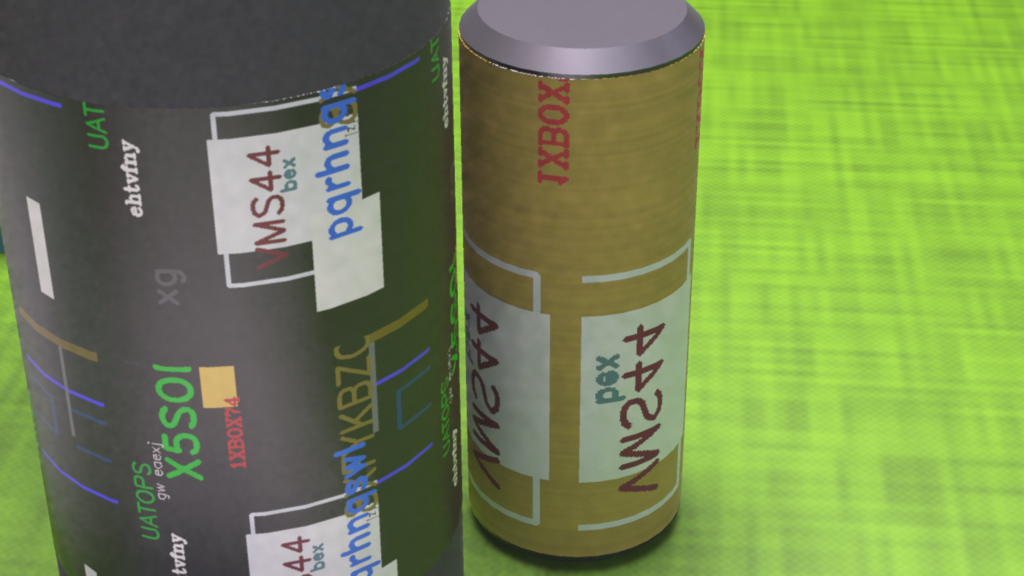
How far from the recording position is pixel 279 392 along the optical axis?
33.7cm

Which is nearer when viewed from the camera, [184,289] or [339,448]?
[184,289]

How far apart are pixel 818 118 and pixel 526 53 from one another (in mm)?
297

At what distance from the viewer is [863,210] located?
59.9 cm

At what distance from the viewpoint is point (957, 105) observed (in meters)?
0.666

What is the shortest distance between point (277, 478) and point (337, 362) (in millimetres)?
26

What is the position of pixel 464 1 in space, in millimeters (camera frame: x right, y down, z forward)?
(-19, -117, 754)

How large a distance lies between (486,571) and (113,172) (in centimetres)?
16.9

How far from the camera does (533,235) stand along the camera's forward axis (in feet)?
1.306

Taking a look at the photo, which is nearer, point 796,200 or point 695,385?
point 695,385

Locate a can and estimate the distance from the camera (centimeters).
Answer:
(578, 266), 40.0 centimeters

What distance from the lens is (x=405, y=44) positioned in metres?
0.321

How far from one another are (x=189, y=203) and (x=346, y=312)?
1.47 inches

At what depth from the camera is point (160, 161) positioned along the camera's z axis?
310 millimetres

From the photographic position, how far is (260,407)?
0.337m

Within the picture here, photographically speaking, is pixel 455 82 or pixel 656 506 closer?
pixel 656 506

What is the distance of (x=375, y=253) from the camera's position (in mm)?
334

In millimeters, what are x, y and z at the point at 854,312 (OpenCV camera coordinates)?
(101, 7, 545)
